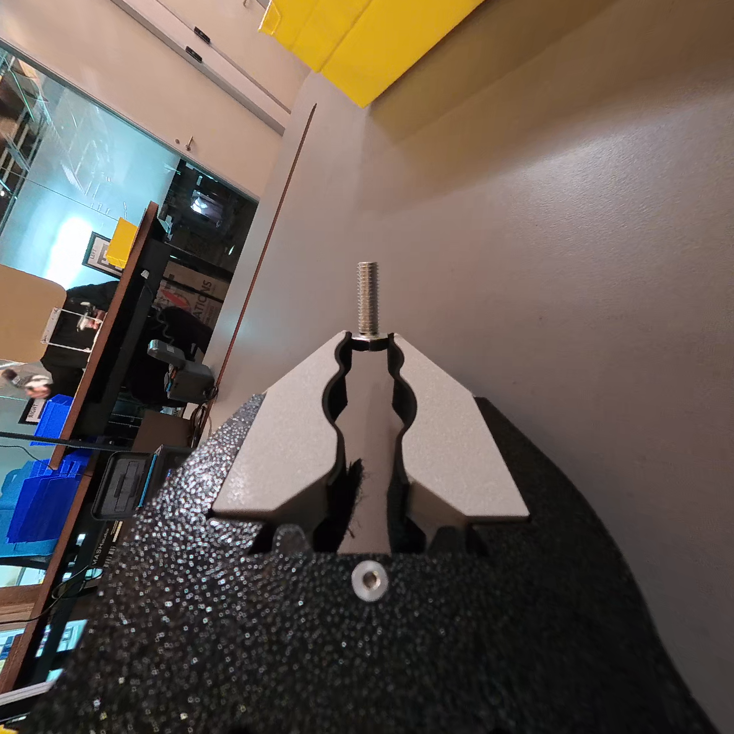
the black case located at 123,484 depth from viewpoint ... 36.1 cm
measured depth of the grey table located at 556,317 ... 10.9 cm
depth reading for the yellow bin located at 377,43 ... 23.6 cm
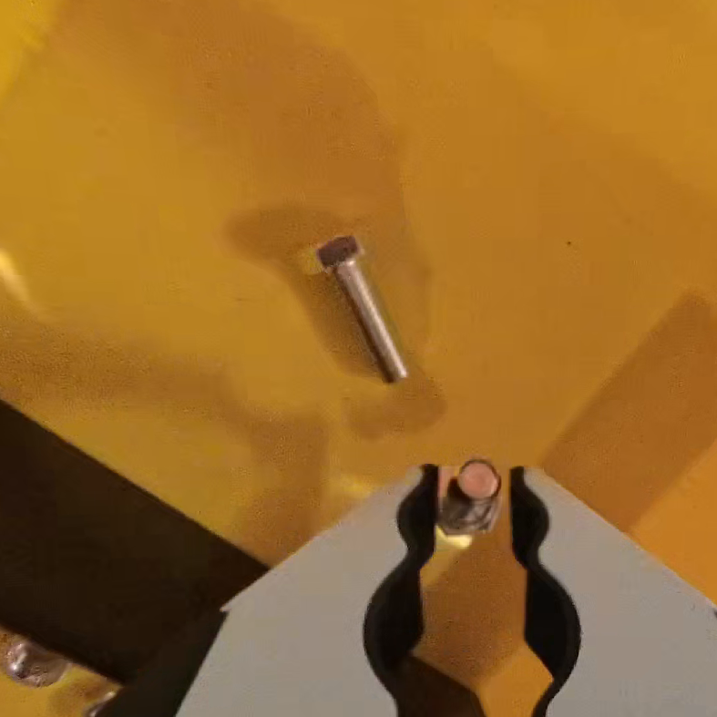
pixel 423,668 depth from viewpoint ... 21.3 cm
measured depth of the bolt located at 469,496 ... 13.1 cm
depth reading for pixel 696,153 ... 15.2 cm
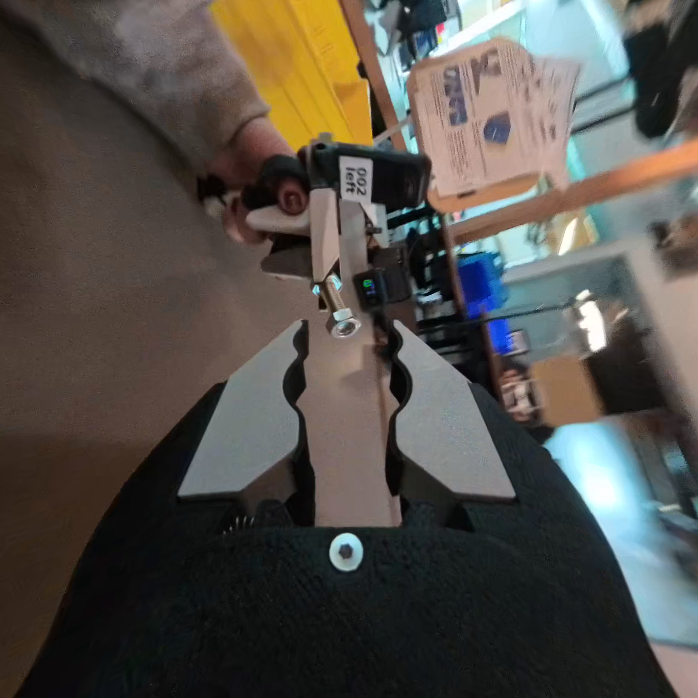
the grey sleeve located at 162,64 depth from viewpoint ... 17.3 cm
measured depth of the blurred paper sheet located at 491,109 ... 62.1 cm
depth reading for the bolt located at 334,292 ... 16.9 cm
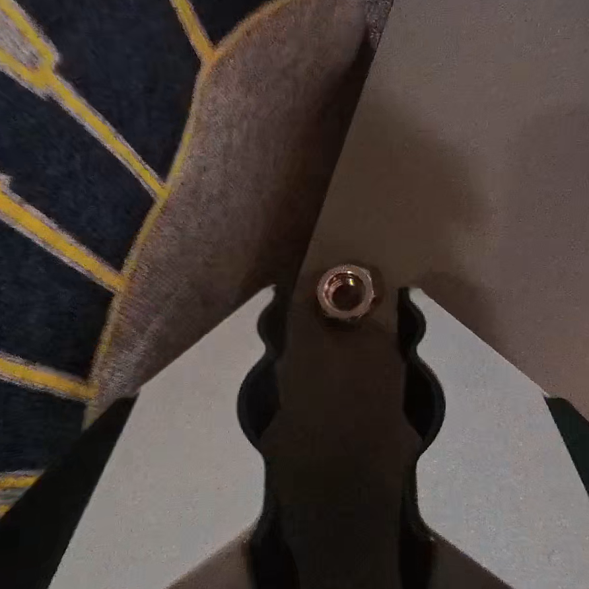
the small nut located at 345,293 depth from viewpoint ... 15.9 cm
measured depth of pixel 70,375 ... 11.7 cm
depth reading for pixel 468,409 ... 8.8 cm
